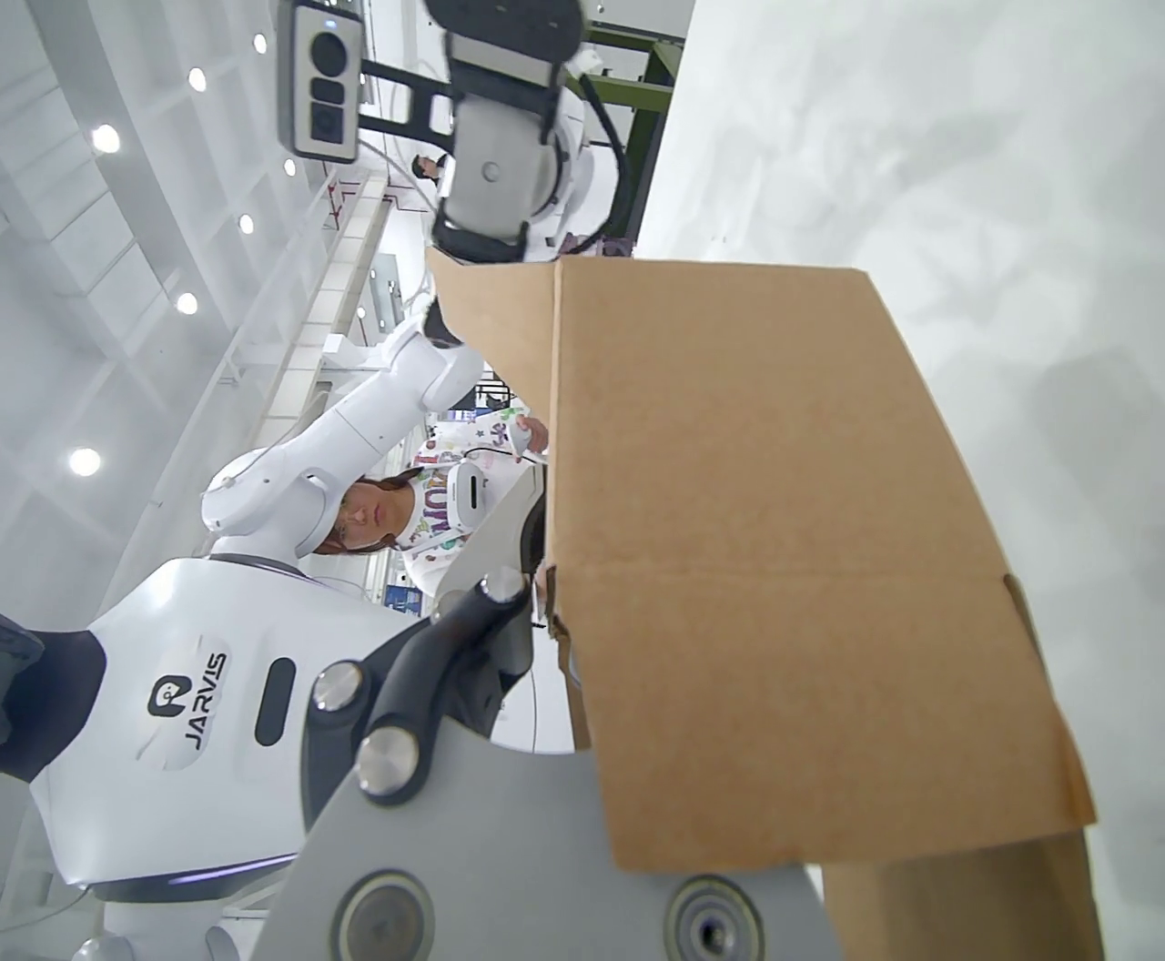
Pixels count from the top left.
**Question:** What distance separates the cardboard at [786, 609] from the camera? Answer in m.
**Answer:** about 0.063 meters

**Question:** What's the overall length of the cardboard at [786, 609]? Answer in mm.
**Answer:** about 112 millimeters

